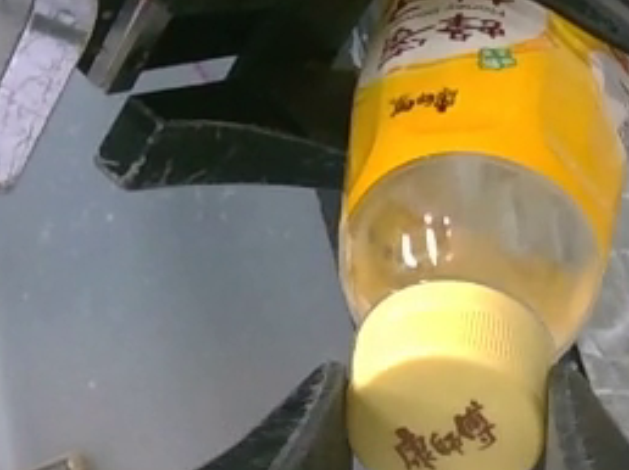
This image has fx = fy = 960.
How far does the camera sit from the spot at (215, 395)?

0.575 meters

the spot at (298, 1) or the spot at (396, 157) nearer to camera

The spot at (396, 157)

Of the spot at (459, 415) and the spot at (393, 210), which is a longer way from the camera?

The spot at (393, 210)

